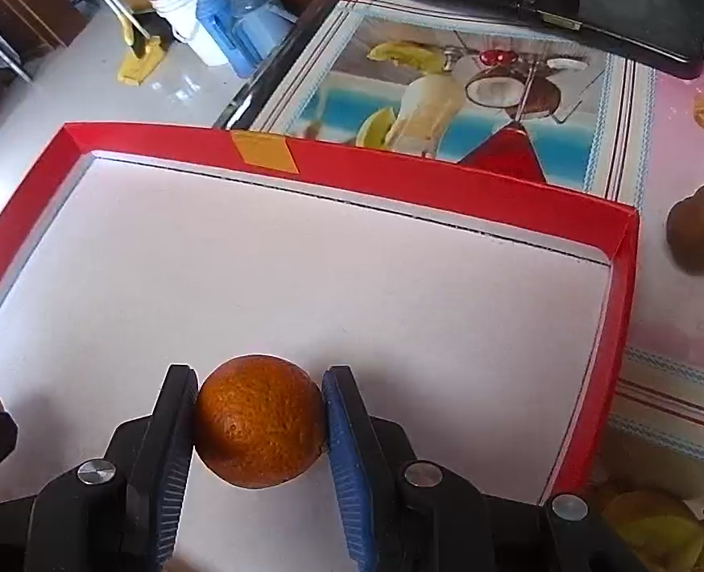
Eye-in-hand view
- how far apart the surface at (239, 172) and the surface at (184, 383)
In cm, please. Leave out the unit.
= 11.0
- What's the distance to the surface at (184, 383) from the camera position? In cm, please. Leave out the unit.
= 10.8
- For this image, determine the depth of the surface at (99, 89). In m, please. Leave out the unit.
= 2.121
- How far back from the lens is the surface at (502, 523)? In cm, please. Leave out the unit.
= 7.9
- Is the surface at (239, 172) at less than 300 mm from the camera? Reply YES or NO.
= YES
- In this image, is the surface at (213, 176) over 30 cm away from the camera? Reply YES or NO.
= NO
